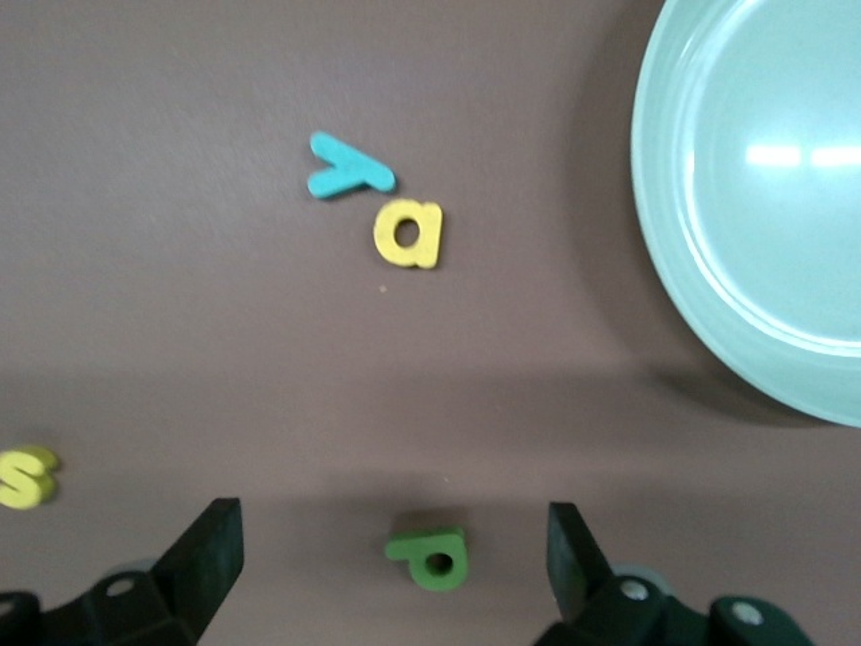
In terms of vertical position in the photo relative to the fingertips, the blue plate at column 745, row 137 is further up.
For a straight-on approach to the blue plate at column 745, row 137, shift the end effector 5.0 inches right and 4.9 inches up.
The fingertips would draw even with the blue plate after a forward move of 1.6 inches.
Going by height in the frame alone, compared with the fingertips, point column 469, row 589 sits lower.
